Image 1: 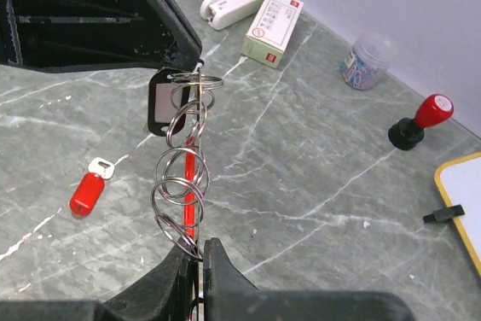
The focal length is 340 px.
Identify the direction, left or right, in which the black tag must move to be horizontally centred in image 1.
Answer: Right.
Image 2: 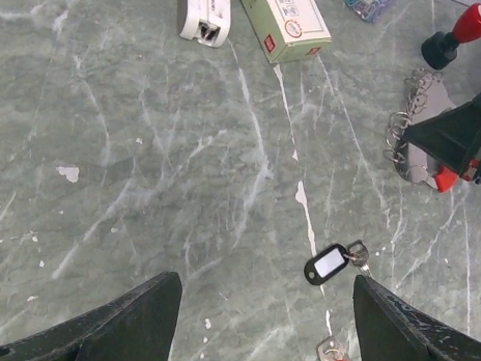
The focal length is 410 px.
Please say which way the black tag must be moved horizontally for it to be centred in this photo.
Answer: Left.
